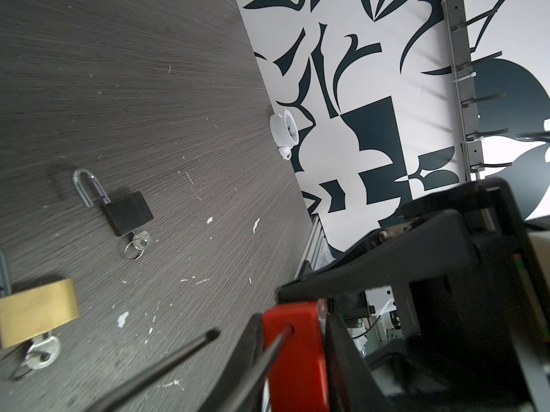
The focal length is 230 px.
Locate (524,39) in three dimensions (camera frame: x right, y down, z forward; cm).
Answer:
(53.2, -33.2, 43.3)

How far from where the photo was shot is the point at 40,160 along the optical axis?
179mm

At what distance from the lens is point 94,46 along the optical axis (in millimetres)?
226

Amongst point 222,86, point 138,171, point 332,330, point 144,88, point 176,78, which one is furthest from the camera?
point 222,86

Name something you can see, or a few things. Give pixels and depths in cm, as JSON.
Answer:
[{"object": "table", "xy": [135, 89], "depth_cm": 25.6}]

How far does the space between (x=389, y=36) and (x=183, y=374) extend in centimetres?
70.1

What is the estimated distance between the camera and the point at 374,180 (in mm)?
650

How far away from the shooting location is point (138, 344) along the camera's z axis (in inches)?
8.33

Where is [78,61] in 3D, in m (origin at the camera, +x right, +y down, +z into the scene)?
(-0.171, -0.119, 0.213)

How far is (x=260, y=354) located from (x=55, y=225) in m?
0.184

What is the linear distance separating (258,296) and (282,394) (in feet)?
1.013

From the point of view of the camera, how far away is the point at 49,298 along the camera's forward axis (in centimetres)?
16.2

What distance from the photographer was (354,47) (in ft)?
1.791

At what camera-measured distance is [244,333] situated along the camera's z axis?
3.34 inches

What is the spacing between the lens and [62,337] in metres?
0.171

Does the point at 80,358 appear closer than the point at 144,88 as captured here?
Yes

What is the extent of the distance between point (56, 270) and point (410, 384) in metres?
0.231

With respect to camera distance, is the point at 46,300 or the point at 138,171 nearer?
the point at 46,300
